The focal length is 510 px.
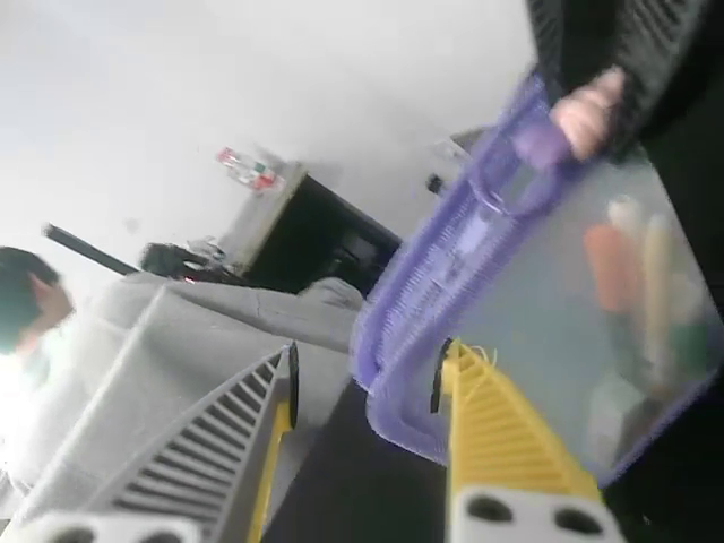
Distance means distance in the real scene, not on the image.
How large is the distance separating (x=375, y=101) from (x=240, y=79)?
0.42 m

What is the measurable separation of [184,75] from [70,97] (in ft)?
1.15

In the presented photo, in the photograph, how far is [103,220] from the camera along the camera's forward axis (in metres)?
1.69

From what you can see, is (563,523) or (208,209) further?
(208,209)

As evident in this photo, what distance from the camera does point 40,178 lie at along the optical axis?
162.7 cm

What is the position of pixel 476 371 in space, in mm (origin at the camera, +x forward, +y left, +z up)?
(121, -30, -25)

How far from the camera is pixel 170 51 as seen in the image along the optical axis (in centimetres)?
155.3

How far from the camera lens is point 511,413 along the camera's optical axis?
0.10 meters

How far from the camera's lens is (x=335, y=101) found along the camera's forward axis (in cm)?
160.5

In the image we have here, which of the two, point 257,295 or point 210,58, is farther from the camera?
point 210,58

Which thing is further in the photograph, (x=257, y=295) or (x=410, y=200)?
(x=410, y=200)

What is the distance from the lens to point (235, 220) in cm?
173.5

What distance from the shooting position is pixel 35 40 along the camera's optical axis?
1.50 metres

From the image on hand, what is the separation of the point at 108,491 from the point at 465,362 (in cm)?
8.0

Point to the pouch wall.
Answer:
(543, 316)

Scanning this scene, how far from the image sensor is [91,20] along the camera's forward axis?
4.947 feet

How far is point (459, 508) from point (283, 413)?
0.05 metres

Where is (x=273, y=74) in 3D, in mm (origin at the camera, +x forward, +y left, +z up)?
(1580, 227, 586)
